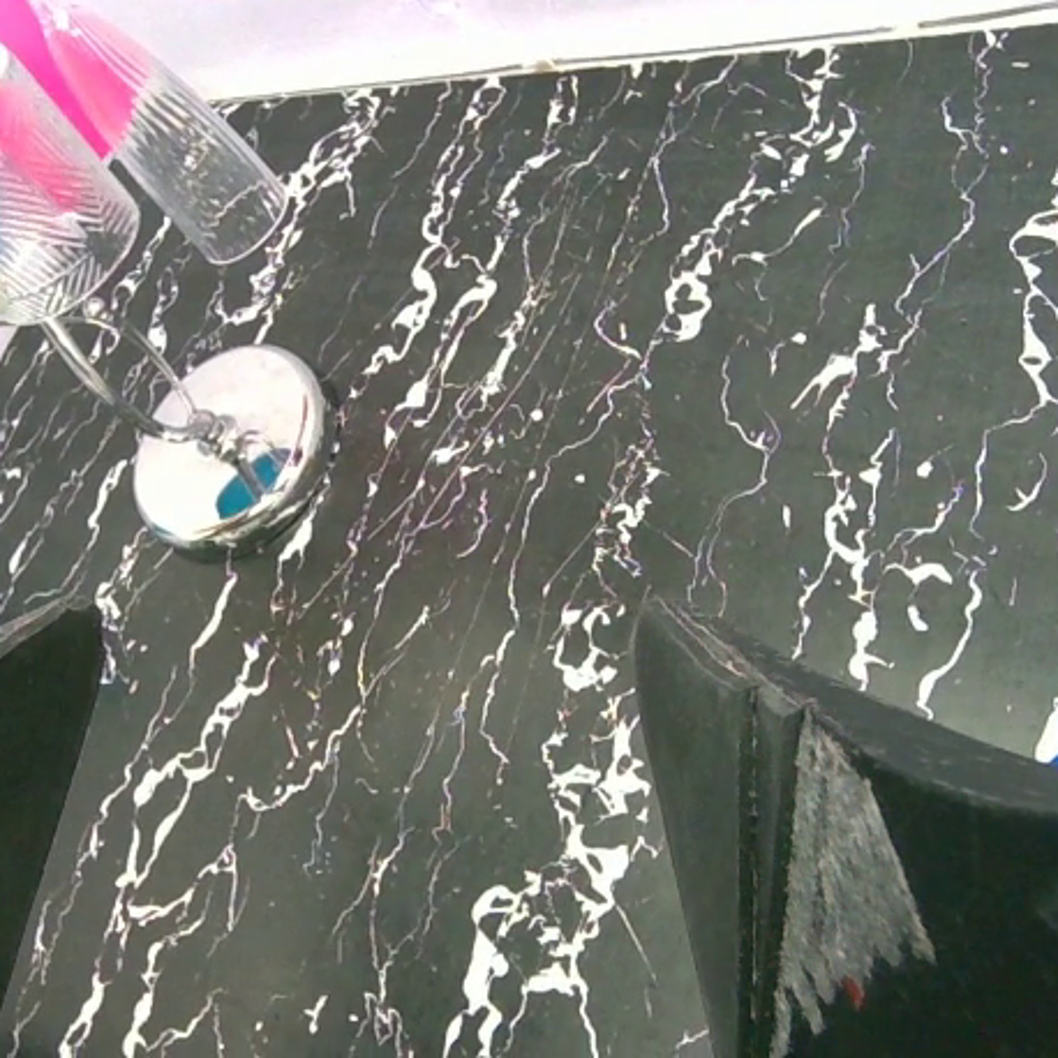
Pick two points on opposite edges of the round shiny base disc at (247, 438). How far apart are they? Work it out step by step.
Physical size ≈ 13.5 cm
Edges: (164, 537), (308, 368)
Size in pixels = √((308 − 164)² + (537 − 368)²) = 222 px
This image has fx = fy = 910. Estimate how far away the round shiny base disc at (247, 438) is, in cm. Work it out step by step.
Depth = focal length × physical size / size in pixels = 910 × 13.5 / 222 = 55.3 cm
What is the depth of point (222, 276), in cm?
67.2
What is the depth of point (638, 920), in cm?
36.7
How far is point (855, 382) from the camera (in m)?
0.420
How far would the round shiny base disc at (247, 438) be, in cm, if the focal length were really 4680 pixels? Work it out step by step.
Depth = focal length × physical size / size in pixels = 4680 × 13.5 / 222 = 284.6 cm
